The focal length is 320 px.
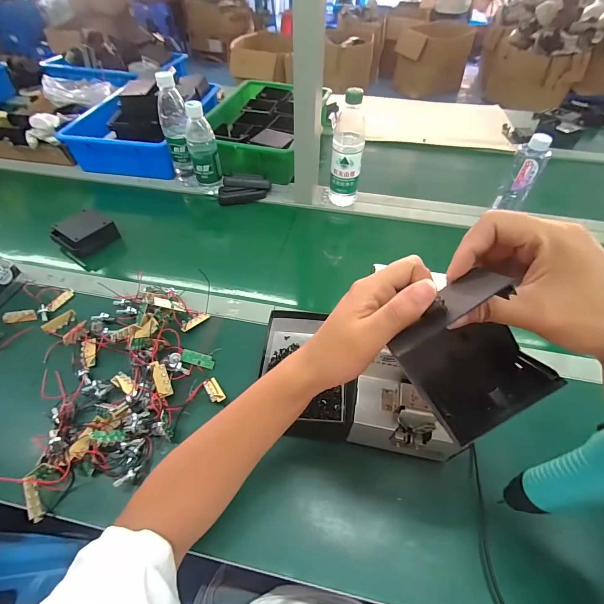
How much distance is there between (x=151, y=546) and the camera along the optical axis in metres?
0.27

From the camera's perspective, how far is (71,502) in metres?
0.38

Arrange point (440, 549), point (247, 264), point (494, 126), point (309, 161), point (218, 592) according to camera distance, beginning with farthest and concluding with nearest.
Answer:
point (494, 126) > point (247, 264) > point (309, 161) > point (218, 592) > point (440, 549)

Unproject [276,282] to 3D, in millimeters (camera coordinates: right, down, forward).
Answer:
(-75, -58, 945)

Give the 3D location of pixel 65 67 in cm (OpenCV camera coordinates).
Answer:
(-79.5, -78.8, 109.3)

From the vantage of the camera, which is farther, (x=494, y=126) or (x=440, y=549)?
(x=494, y=126)

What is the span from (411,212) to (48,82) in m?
1.14

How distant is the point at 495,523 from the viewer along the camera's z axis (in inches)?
14.04

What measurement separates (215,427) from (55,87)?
1235 millimetres

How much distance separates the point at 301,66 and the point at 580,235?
532 mm

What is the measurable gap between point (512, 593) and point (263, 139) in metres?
0.87

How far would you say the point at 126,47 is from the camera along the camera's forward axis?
108.3 centimetres

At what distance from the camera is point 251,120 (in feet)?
2.85

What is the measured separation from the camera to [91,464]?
1.274 ft

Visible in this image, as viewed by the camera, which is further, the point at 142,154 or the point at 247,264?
the point at 247,264

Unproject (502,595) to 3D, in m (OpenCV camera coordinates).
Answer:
(0.196, 0.289, 0.319)

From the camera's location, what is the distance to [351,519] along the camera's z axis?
1.201 feet

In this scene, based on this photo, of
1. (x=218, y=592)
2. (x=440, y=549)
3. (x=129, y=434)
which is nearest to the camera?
(x=440, y=549)

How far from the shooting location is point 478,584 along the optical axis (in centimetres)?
32.9

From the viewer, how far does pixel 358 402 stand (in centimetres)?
36.7

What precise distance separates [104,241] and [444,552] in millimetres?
749

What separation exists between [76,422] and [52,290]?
0.26 m

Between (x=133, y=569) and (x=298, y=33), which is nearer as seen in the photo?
(x=133, y=569)
